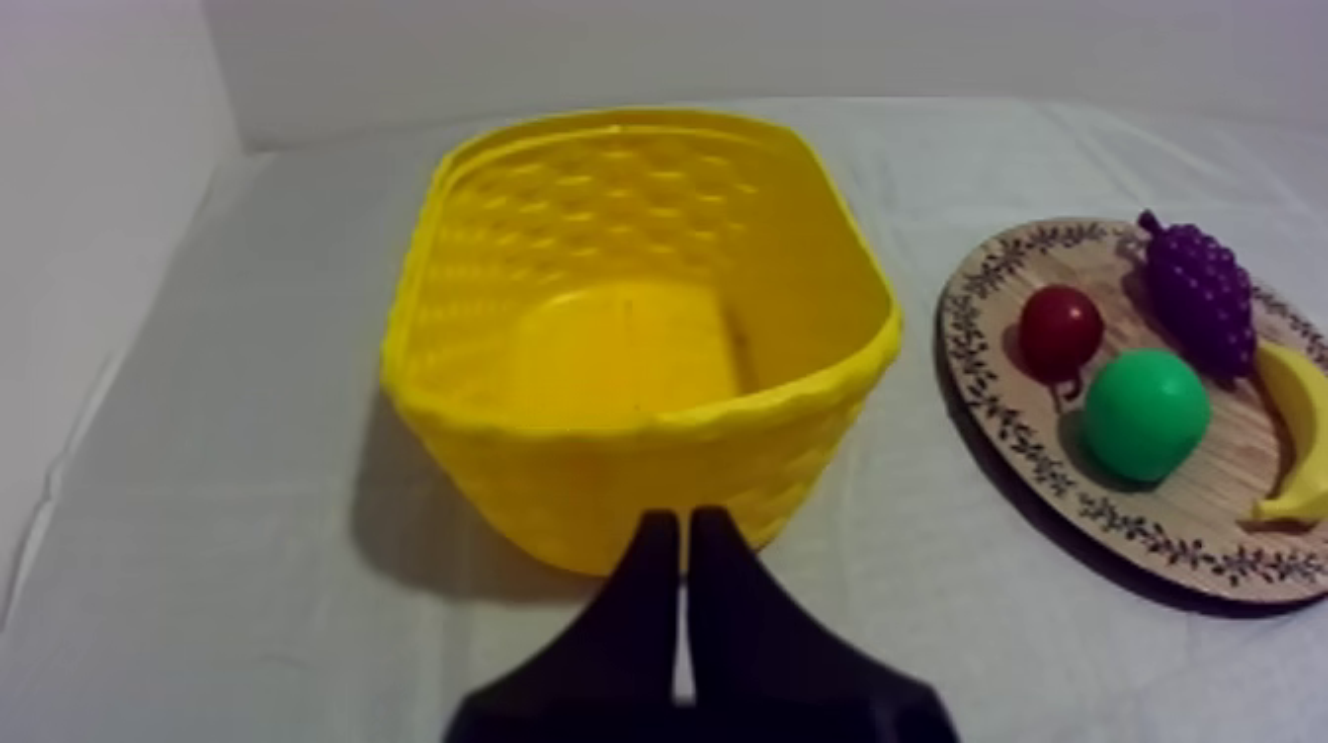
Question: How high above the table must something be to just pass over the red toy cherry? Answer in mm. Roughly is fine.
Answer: 46

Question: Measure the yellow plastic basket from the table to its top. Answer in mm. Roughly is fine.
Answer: 114

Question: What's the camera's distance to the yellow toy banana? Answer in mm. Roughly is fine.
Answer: 348

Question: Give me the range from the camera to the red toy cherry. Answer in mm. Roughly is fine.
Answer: 376

